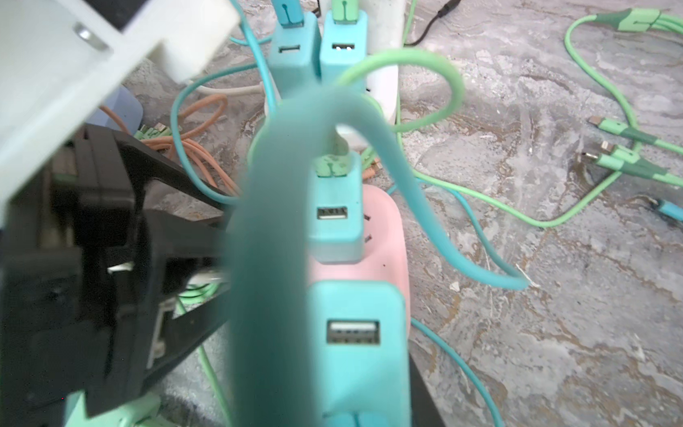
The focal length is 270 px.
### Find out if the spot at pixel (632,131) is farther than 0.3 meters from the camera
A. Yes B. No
B

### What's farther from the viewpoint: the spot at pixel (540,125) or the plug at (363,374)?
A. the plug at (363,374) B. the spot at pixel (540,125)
B

